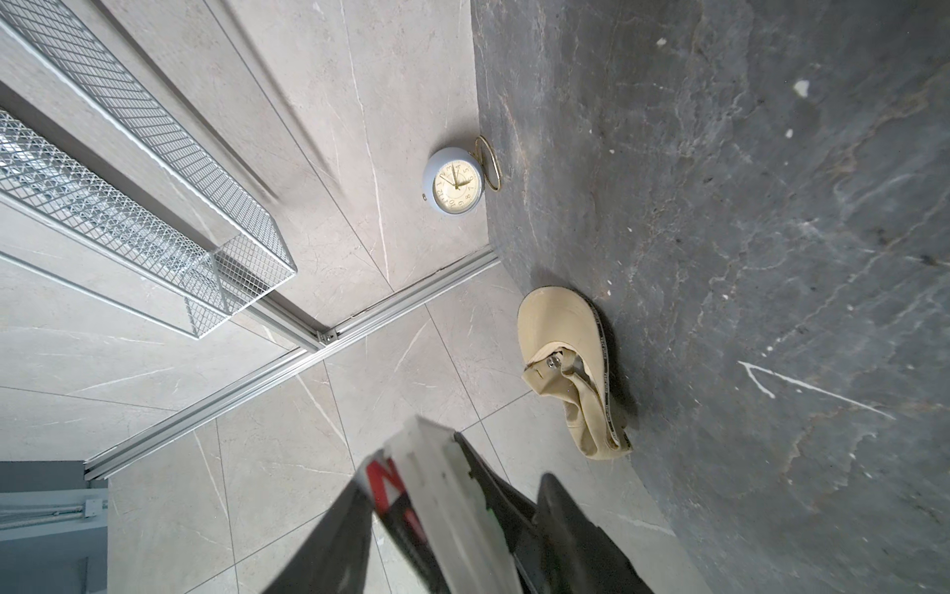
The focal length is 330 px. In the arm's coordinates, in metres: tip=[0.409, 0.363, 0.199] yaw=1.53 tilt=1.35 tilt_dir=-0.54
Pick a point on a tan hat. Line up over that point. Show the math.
Tan hat: at (559, 322)
Spot straight below the gripper: right of the picture
Error right in the picture ≈ 0.019 m (measured parallel to the ground, though from here the point appears left of the landing spot)
Error up in the picture ≈ -0.345 m
Picture right, in the arm's axes = (cos(yaw), sin(yaw)) = (cos(1.53), sin(1.53)) = (0.041, 0.999)
Picture up, in the arm's axes = (-sin(yaw), cos(yaw)) = (-0.999, 0.041)
Move = error right × picture right + error up × picture up = 0.019 × (0.041, 0.999) + (-0.345) × (-0.999, 0.041) = (0.345, 0.005) m
Goal = tip + move = (0.409, 0.363) + (0.345, 0.005) = (0.754, 0.368) m
Distance to move = √(0.345² + 0.005²) = 0.345 m
Lined up to begin with (within 0.02 m)? 0.345 ≥ 0.02, so no
